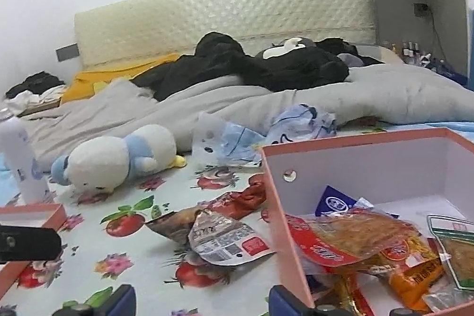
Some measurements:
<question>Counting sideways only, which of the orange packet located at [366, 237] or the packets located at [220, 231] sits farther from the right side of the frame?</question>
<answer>the packets</answer>
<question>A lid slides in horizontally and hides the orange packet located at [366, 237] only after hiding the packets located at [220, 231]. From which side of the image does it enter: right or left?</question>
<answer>left</answer>
